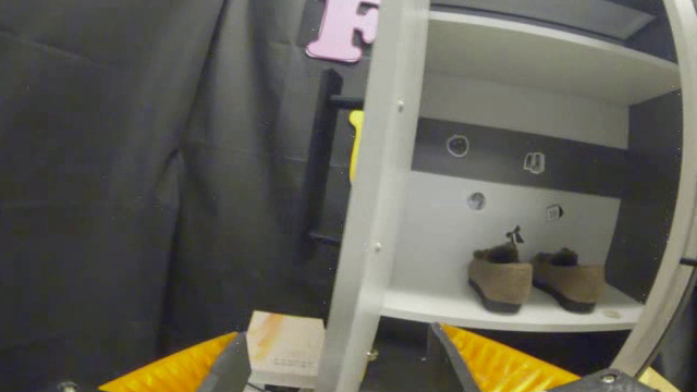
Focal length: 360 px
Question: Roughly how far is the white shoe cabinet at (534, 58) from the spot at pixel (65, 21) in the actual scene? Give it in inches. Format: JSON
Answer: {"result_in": 40.6}

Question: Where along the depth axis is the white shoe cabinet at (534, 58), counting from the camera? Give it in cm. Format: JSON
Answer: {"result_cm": 48.1}

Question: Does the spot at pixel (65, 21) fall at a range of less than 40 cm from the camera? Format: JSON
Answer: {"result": false}

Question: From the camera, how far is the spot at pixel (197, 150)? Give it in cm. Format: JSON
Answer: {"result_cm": 108.0}

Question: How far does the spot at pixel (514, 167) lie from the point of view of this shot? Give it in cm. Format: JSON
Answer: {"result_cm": 67.9}

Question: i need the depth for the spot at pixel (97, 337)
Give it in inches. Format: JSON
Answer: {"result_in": 29.1}

